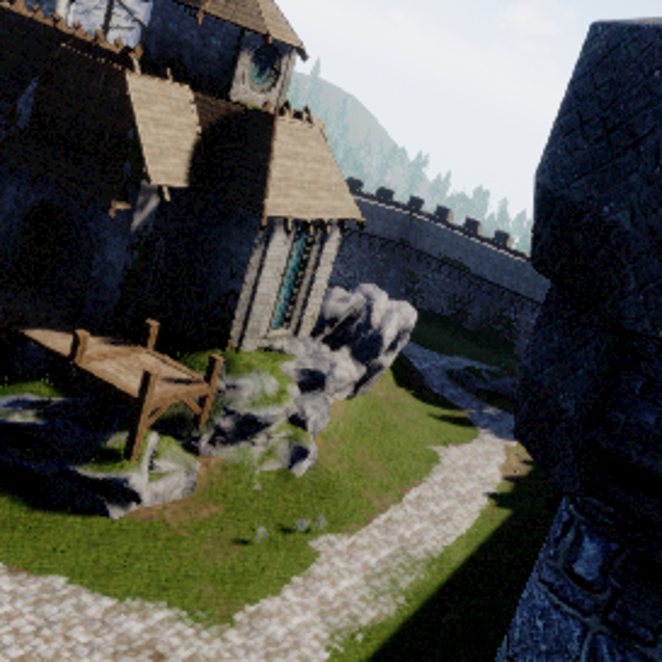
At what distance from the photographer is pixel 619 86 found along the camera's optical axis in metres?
4.71

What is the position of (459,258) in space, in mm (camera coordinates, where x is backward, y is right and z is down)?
(-63833, 10983, -5985)

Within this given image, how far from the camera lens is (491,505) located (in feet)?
113

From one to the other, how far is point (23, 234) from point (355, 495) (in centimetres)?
1589

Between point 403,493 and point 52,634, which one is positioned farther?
point 403,493

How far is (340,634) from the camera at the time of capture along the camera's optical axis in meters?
24.1

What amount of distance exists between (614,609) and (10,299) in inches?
1146

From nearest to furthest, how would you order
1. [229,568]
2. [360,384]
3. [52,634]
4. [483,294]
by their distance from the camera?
[52,634]
[229,568]
[360,384]
[483,294]

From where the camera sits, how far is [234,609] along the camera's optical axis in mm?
24091

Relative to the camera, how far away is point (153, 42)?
106 ft

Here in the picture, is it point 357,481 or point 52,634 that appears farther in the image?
point 357,481

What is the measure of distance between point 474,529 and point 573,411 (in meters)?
28.6

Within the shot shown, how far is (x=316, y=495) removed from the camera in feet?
103

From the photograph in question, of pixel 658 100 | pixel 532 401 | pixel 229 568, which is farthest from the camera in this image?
pixel 229 568

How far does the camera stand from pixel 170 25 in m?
31.6

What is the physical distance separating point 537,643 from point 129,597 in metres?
19.6

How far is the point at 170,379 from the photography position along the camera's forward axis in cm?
2875

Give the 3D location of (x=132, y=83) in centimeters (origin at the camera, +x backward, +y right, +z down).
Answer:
(-2893, -635, -837)

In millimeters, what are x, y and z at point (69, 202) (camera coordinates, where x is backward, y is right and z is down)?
(-30846, -8922, -4543)

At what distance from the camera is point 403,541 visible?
2988 centimetres

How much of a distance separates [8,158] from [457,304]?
39.8 meters

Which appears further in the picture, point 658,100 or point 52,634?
point 52,634

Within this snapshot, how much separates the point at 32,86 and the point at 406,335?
60.3ft
